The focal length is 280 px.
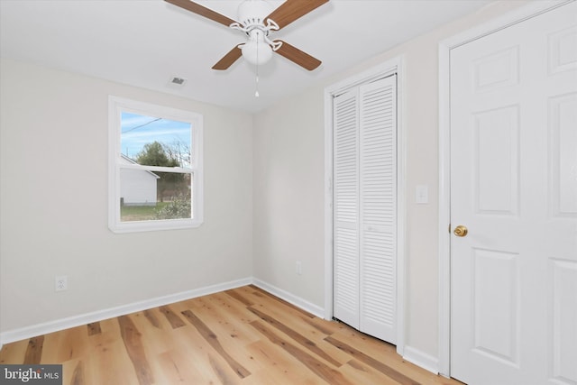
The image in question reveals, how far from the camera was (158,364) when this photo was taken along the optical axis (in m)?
2.04

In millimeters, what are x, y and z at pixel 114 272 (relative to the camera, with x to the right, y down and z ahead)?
(-1787, 822, 2859)

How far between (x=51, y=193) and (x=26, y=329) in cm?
118

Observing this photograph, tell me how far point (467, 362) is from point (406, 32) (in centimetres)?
228

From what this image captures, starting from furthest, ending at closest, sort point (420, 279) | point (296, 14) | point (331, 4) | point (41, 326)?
1. point (41, 326)
2. point (420, 279)
3. point (331, 4)
4. point (296, 14)

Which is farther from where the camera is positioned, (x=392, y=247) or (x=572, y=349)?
(x=392, y=247)

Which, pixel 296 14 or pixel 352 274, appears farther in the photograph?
pixel 352 274

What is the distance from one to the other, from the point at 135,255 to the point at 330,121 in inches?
97.9

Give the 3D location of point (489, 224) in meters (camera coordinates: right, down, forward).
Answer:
(1.25, 0.20, 1.73)

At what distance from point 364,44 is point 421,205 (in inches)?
51.5

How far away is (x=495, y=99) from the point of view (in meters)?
1.70

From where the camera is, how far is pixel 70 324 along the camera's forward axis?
8.52ft

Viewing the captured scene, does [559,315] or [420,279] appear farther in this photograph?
[420,279]

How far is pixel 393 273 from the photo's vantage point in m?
2.22

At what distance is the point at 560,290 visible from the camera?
1478 mm

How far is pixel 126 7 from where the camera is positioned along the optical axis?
1.75 metres

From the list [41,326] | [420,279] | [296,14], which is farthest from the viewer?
[41,326]

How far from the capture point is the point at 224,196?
368cm

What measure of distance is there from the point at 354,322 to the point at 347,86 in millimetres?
2157

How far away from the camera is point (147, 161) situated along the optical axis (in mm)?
3150

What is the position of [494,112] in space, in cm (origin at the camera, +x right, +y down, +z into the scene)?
(126, -49, 170)

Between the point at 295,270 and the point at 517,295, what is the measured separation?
6.67ft

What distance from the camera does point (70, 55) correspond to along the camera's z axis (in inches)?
91.4
